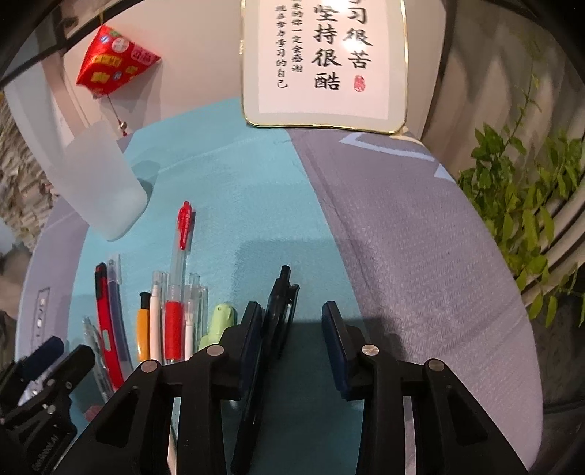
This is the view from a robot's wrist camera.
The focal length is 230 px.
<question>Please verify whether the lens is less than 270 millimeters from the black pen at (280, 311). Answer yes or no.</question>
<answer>yes</answer>
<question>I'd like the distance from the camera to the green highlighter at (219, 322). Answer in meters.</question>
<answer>0.118 meters</answer>
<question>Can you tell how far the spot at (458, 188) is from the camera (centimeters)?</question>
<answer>17.4 centimeters</answer>
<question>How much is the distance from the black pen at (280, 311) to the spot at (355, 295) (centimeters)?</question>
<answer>4.7 centimeters</answer>
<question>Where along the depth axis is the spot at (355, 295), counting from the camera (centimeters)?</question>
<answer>13.1 centimeters</answer>
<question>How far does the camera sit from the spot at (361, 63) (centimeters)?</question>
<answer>17.7 centimeters</answer>
